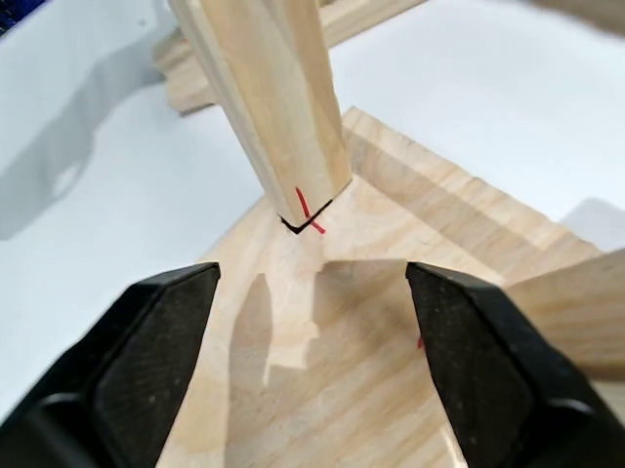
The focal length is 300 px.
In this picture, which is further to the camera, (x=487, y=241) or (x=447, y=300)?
(x=487, y=241)

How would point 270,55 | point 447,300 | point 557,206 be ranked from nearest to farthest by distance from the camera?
point 447,300 < point 270,55 < point 557,206

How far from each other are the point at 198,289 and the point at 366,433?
8.0 cm

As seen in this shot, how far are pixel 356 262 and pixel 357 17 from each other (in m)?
0.158

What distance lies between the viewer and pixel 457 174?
14.0 centimetres

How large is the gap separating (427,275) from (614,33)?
18.1 cm

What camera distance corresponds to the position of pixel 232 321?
14.6 centimetres

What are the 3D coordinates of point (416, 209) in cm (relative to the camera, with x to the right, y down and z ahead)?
(4.9, -2.0, 14.0)

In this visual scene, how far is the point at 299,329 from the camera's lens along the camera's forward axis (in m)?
0.135

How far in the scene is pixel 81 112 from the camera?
0.848ft

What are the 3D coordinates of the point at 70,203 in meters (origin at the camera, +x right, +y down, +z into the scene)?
(-0.180, -0.036, 0.222)

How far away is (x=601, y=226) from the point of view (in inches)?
4.59

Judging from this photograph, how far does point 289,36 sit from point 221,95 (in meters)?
0.030

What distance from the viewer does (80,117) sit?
25.7 cm

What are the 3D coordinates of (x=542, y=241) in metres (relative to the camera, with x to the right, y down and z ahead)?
(0.092, -0.004, 0.119)

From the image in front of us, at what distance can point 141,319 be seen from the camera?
0.202ft

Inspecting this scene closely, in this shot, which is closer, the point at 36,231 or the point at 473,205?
the point at 473,205

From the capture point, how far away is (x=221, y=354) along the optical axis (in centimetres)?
14.1

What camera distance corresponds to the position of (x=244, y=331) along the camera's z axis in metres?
0.142

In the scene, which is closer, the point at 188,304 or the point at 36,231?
the point at 188,304

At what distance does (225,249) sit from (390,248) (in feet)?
0.293

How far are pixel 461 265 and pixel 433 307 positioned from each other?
0.050 m

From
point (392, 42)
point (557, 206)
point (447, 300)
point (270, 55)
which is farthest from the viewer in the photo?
point (392, 42)
